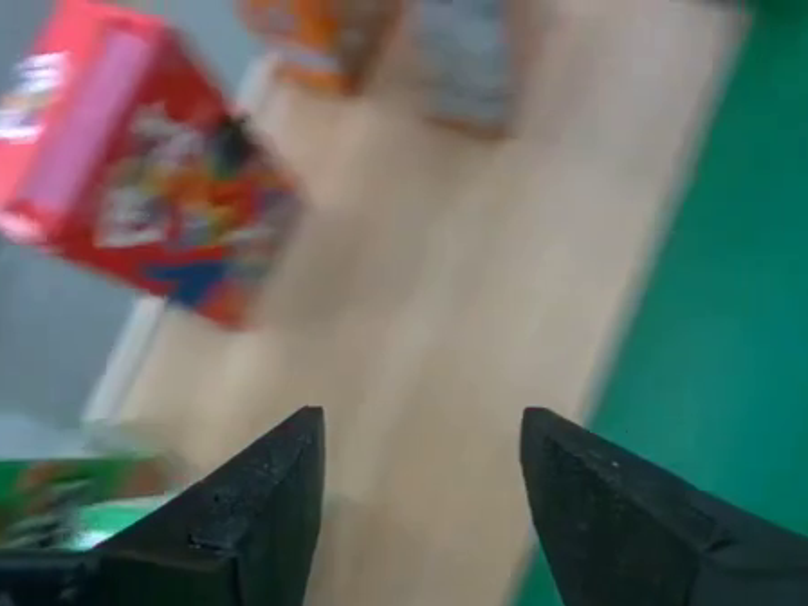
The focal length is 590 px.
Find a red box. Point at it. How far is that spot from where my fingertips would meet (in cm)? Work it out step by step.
Where the fingertips would meet: pixel (425, 432), depth ≈ 11.0 cm
Red box: pixel (119, 174), depth ≈ 16.7 cm
Forward = object depth - fingertip depth = 16.7 - 11.0 = 5.7 cm
Right of the fingertips ≈ -8.2 cm
Down from the fingertips ≈ -6.4 cm
Total distance = √(forward² + right² + down²) = √(5.7² + (-8.2)² + (-6.4)²) = 11.9 cm
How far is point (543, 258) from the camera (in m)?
0.249
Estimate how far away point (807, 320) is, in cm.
26.3
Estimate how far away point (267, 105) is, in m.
0.288
